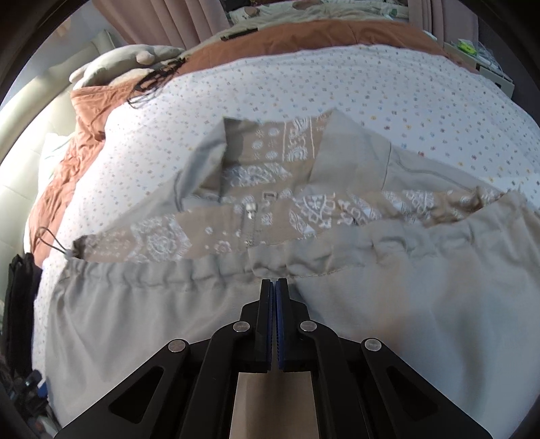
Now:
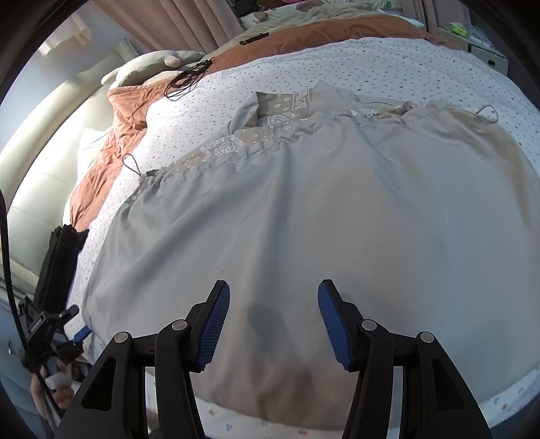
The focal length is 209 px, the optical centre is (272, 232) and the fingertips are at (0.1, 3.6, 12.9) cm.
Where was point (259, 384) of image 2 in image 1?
out of view
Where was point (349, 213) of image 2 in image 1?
out of view
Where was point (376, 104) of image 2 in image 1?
[428, 176]
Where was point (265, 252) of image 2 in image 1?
out of view
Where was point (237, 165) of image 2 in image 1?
[178, 300]
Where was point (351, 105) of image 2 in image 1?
[390, 175]
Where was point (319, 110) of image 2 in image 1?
[333, 185]
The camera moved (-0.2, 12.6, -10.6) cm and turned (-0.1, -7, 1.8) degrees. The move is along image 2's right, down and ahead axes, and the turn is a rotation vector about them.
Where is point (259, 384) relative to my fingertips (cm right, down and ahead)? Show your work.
Same point in image 1: out of view, so can't triangulate
Depth: about 11.0 cm
Right of the camera: about -0.9 cm
Down from the camera: about 9.9 cm
Offset = (right, down, depth) - fingertips = (-0.9, 9.9, 11.0) - (0.1, 3.6, 12.9) = (-1.0, 6.3, -1.9) cm
Between the fingers? no
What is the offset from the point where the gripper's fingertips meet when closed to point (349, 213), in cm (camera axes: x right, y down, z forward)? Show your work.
Same point in image 1: out of view, so can't triangulate
Depth: about 15.3 cm
Right of the camera: about 5.9 cm
Down from the camera: about -1.4 cm
Offset = (right, down, depth) - fingertips = (5.9, -1.4, 15.3) - (0.1, 3.6, 12.9) = (5.8, -5.0, 2.4) cm
Between the fingers? no
